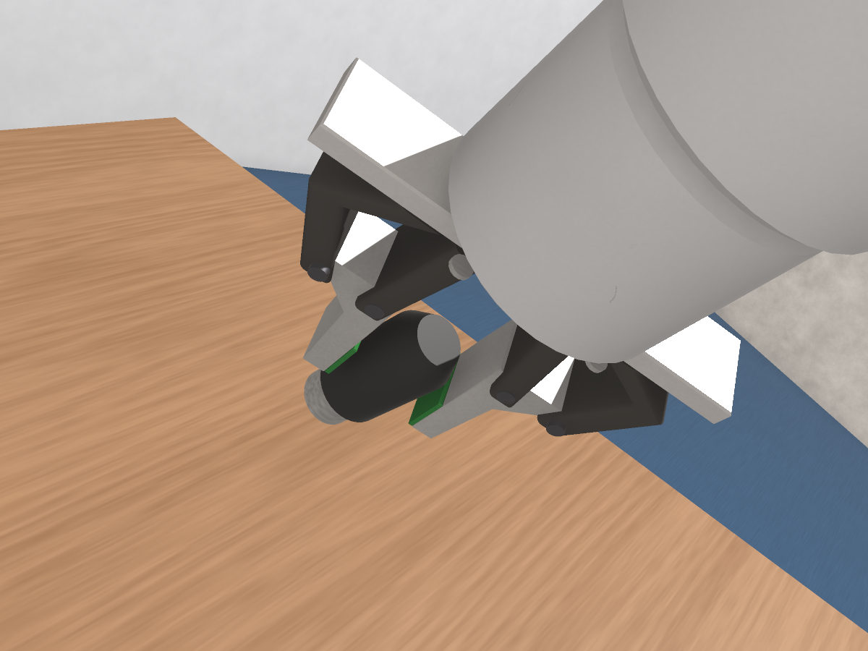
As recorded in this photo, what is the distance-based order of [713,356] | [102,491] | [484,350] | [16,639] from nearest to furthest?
1. [713,356]
2. [484,350]
3. [16,639]
4. [102,491]

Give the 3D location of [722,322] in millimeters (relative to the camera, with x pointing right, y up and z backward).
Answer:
(823, 7, -2969)

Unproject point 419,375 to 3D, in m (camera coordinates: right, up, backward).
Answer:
(-0.003, -0.012, -0.247)

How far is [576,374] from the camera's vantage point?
0.812ft

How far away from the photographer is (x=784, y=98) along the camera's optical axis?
0.138 m

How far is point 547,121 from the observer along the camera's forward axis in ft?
0.568

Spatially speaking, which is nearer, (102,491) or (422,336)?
(422,336)

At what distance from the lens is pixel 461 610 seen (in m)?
0.377

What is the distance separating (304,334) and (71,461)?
0.151m

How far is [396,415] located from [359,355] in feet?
0.686

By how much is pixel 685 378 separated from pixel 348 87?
9.2 centimetres

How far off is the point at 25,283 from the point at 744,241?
34.4cm

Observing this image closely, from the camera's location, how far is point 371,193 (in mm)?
204

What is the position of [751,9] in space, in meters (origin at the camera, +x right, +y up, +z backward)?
(0.042, 0.042, -0.136)

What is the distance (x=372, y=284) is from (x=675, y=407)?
7.391 ft

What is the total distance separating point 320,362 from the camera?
0.835ft

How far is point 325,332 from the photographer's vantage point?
245mm

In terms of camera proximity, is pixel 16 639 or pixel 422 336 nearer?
pixel 422 336

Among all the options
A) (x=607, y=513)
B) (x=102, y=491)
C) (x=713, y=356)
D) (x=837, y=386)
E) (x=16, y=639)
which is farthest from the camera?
(x=837, y=386)

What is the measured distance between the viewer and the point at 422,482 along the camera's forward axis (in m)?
0.430

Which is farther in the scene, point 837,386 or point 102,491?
point 837,386

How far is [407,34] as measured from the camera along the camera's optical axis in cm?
250.9

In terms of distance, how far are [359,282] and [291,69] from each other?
7.436ft
